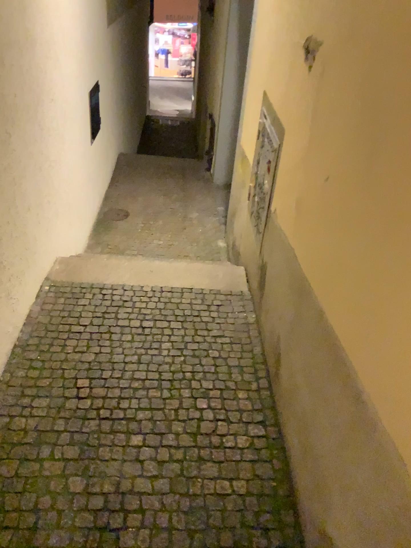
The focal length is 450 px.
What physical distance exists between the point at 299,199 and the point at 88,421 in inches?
54.4

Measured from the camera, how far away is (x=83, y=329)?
2.61 m

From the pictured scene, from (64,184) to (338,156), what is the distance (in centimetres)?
242

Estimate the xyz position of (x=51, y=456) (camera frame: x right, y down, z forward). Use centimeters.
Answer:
(-64, 79, 189)

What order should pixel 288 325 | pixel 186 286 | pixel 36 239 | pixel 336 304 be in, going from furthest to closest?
pixel 186 286
pixel 36 239
pixel 288 325
pixel 336 304

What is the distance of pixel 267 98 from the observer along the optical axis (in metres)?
2.78

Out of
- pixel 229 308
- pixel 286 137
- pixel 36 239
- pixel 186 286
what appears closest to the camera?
pixel 286 137

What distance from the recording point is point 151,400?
2203 millimetres

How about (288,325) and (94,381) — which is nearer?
(288,325)

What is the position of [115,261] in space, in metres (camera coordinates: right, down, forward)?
(-0.66, -0.05, 3.35)

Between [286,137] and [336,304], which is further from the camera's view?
[286,137]

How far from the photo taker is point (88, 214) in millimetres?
4633

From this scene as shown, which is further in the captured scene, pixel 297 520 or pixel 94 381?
pixel 94 381

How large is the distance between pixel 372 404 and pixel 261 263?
1.68 meters

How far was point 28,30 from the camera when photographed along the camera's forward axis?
236cm

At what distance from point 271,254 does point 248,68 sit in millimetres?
1982

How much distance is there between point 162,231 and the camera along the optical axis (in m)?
4.89

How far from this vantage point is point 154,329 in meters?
2.68

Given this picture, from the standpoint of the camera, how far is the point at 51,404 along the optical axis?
212 cm

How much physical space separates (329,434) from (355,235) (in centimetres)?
64

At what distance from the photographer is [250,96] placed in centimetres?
357

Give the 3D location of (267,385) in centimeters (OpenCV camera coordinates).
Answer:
(32, 60, 232)

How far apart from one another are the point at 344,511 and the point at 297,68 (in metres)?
1.80
